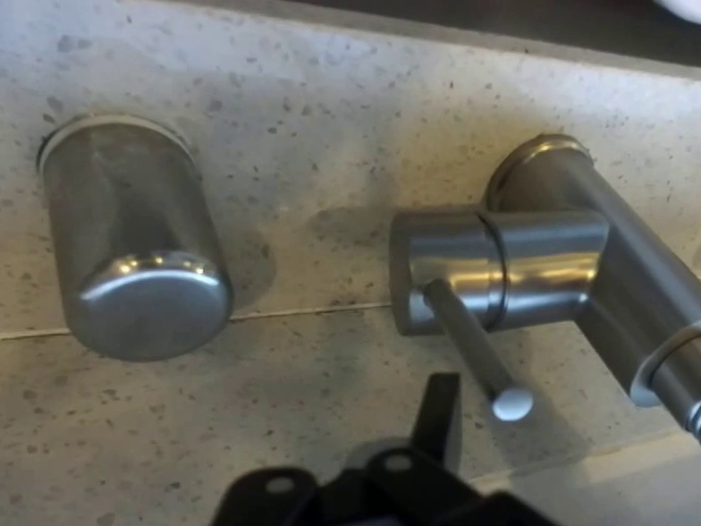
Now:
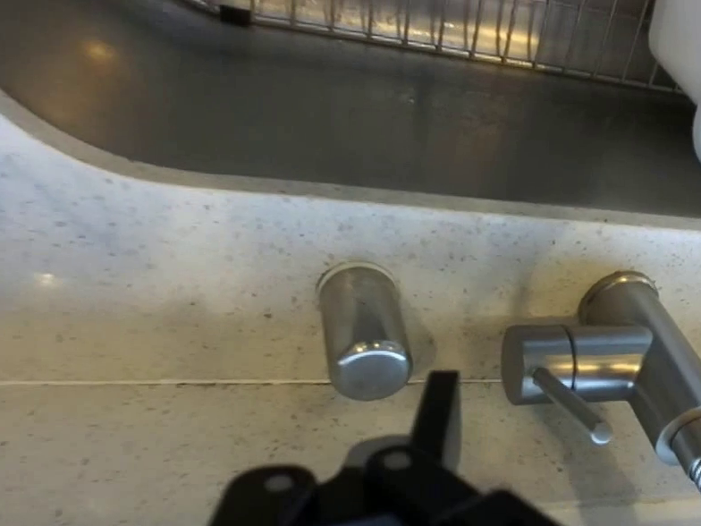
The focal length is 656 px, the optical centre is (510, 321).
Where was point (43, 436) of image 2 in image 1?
out of view
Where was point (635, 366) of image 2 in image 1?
[588, 271]
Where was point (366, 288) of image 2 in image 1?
[130, 159]
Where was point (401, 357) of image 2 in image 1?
[210, 280]
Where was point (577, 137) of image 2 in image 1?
out of view
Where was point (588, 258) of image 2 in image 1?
[502, 112]
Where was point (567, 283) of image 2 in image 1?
[471, 152]
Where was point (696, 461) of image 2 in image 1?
[696, 404]
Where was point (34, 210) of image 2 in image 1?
out of view
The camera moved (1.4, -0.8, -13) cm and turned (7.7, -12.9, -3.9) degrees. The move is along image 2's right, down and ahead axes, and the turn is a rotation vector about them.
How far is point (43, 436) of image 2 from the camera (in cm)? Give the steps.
Same point in image 1: out of view, so can't triangulate
Depth ≈ 33.3 cm
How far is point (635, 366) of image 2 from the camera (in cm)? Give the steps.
Same point in image 1: (588, 271)
Lens distortion: small
With the camera's turn undone = (588, 271) rotated by (-7.7, 12.9, 3.9) degrees = (745, 370)
Shift in x = 745 - 635 = 110 px
Pixels from centre = 745 - 510 = 235 px
Depth = (focal length · move right - pixels from centre · move ahead) / shift = (656 · 1.4 - 235 · (-13)) / 110 = (918.4 - (-3055)) / 110 = 3973.4 / 110 = 36.1 cm
